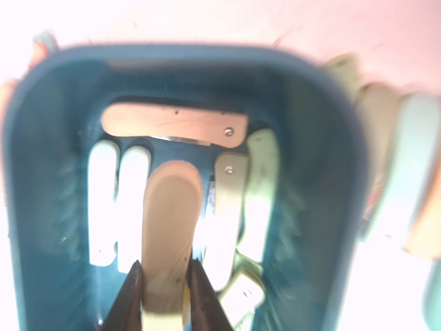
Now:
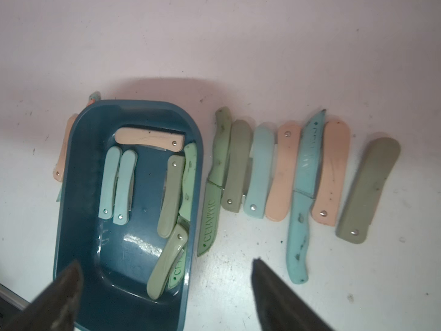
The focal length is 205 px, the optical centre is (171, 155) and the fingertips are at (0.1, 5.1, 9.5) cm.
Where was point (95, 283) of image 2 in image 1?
out of view
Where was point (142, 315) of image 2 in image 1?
out of view
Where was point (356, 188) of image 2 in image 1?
out of view
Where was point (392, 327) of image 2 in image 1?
out of view
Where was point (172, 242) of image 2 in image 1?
[232, 300]
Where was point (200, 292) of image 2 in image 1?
out of view
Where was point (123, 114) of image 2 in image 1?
[113, 77]
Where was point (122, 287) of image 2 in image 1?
out of view
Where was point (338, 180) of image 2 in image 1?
out of view
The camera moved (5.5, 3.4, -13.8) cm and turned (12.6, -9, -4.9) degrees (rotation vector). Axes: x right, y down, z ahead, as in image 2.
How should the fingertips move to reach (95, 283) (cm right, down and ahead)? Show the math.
In image 1: out of view, so can't triangulate
Depth ≈ 28.1 cm
Right of the camera ≈ -10.3 cm
Down from the camera ≈ 16.3 cm
Offset = (right, down, depth) − fingertips = (-10.3, 16.3, 28.1) − (0.1, 5.1, 9.5) = (-10.4, 11.2, 18.6) cm
Between the fingers? no
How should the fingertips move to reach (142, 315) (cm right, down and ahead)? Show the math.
In image 1: out of view, so can't triangulate
Depth ≈ 24.3 cm
Right of the camera ≈ -3.4 cm
Down from the camera ≈ 17.6 cm
Offset = (right, down, depth) − fingertips = (-3.4, 17.6, 24.3) − (0.1, 5.1, 9.5) = (-3.5, 12.5, 14.8) cm
Between the fingers? no
